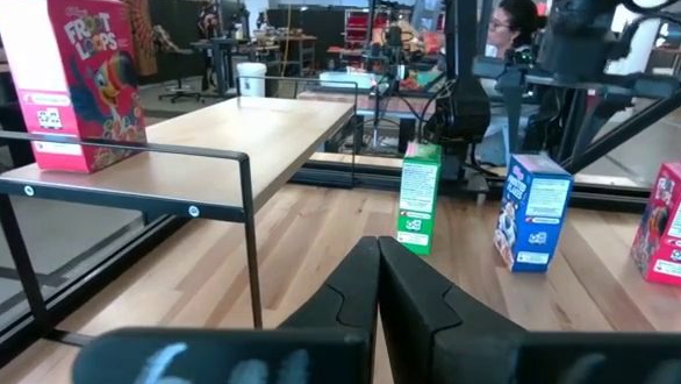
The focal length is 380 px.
how far is it the surface at (506,250) to the surface at (611,134) -> around 10.8 inches
i need the depth for the surface at (229,65) -> around 173.3 inches
The surface at (199,277) is less than 7.3 inches from camera, true? -> no
Camera-wise, the surface at (611,134) or the surface at (506,250), which is closer? -> the surface at (506,250)
I want the one farther from the camera, the surface at (608,338) or the surface at (520,204). -> the surface at (520,204)
